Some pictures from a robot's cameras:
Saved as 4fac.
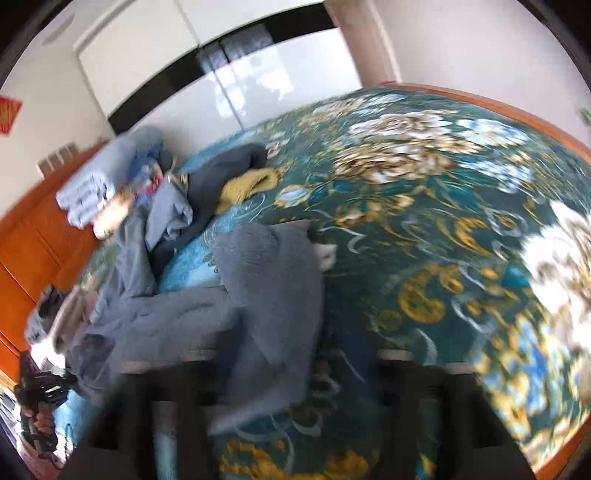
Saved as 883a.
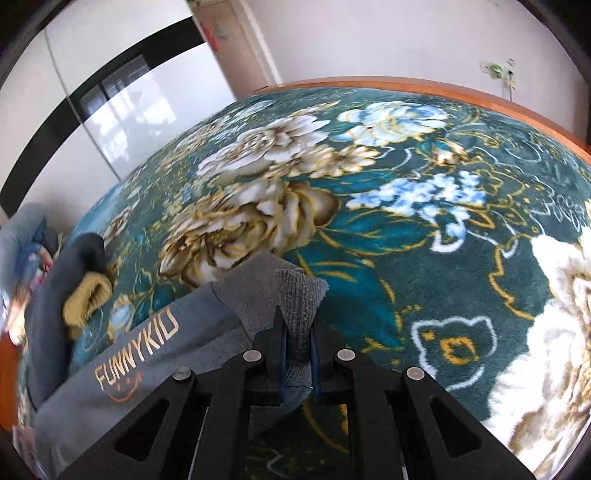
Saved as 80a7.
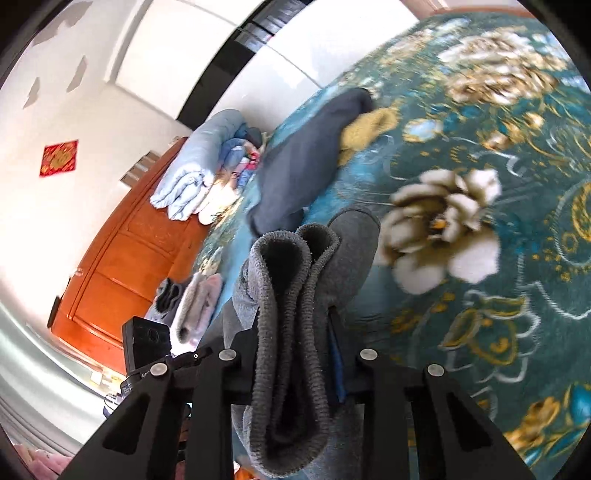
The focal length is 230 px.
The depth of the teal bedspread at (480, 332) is 11 cm.
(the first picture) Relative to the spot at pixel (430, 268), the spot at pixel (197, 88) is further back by 111 cm.
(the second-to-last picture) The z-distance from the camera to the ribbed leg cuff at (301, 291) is 11 cm.
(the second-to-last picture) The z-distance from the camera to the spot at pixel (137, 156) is 119 cm.
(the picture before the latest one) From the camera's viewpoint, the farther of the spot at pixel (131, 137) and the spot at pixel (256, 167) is the spot at pixel (131, 137).
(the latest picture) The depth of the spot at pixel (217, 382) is 6 cm.
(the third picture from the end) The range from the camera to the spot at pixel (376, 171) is 34 cm.
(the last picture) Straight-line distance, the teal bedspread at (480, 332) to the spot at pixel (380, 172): 27 cm.
